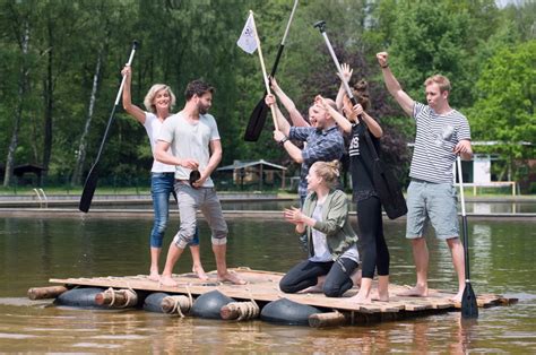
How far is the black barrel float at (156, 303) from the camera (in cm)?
1146.1
